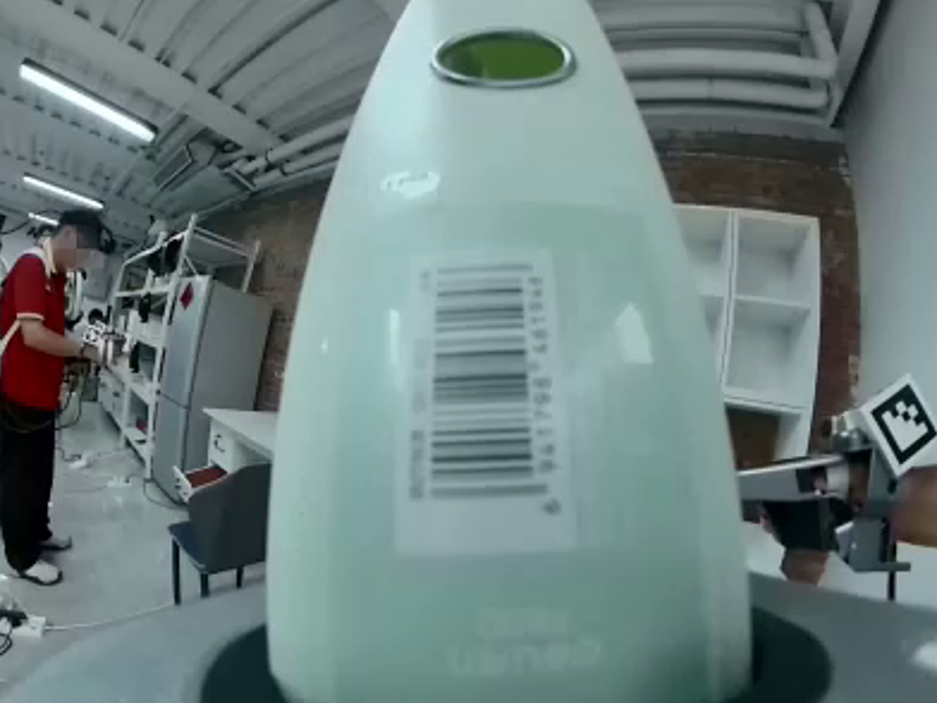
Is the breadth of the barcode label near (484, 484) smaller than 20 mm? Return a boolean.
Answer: false
